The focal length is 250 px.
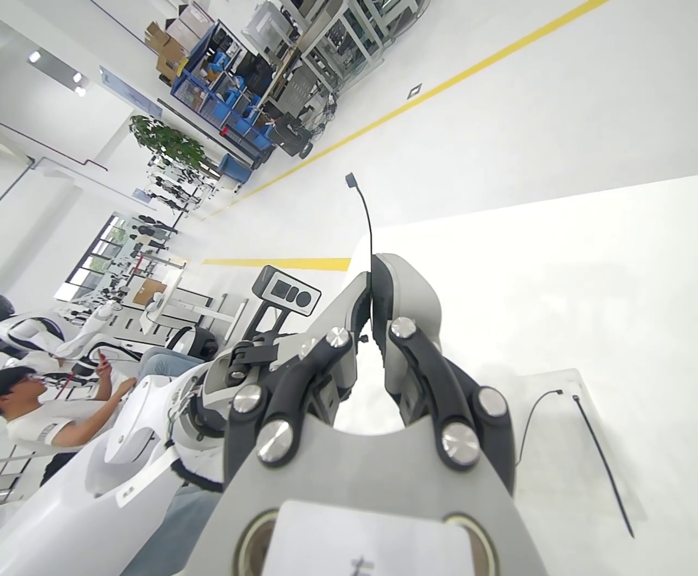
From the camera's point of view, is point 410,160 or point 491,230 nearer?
point 491,230

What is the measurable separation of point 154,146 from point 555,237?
5.866m

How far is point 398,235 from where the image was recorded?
1.599 ft

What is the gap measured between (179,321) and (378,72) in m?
3.686

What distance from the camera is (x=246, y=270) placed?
292.9cm

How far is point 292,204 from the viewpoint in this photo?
2.910 meters

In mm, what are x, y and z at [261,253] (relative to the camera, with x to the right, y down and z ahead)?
(-1276, -179, 2846)

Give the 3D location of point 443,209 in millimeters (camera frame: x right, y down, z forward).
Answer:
(412, -333, 1362)

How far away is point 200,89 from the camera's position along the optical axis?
3.855 metres

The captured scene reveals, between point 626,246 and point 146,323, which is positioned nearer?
point 626,246

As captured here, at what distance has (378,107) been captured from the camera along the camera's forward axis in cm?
249.4

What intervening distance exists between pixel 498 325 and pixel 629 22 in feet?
6.031

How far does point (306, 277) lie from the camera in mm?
2004

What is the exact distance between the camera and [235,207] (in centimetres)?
456.5

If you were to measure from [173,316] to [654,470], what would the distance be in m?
3.470

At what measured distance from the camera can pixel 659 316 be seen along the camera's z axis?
21.5cm

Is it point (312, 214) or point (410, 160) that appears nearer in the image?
point (410, 160)
